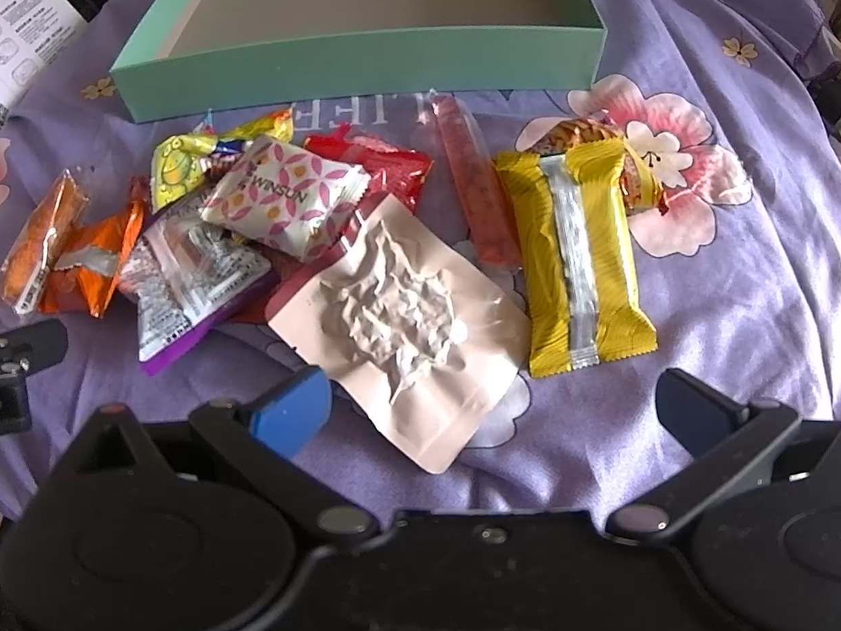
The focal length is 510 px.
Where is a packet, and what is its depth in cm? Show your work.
Position in the image: (567, 197)
Endpoints: (561, 155), (595, 364)
Apparent size = √((595 - 561)² + (364 - 155)²) = 212 px
True size ≈ 10.9 cm
Depth = focal length · true size / apparent size = 510 · 10.9 / 212 = 26.2 cm
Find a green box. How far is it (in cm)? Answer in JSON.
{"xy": [450, 1], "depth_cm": 43.3}
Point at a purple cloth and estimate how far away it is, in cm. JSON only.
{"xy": [761, 274], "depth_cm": 29.3}
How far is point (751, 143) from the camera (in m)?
0.360
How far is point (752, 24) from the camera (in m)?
0.469
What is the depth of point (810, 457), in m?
0.072
